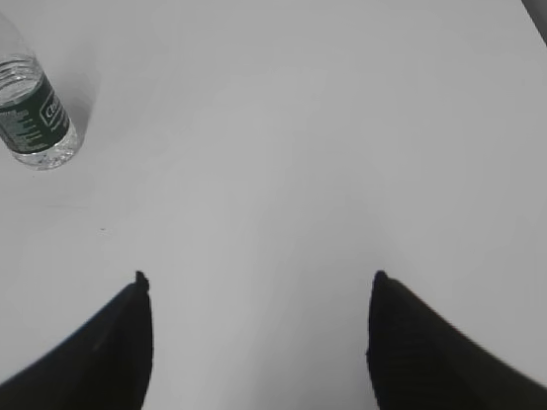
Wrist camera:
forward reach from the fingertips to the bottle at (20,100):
299 millimetres
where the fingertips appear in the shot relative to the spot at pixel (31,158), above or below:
below
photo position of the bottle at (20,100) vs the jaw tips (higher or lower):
higher
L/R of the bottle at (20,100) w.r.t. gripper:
left
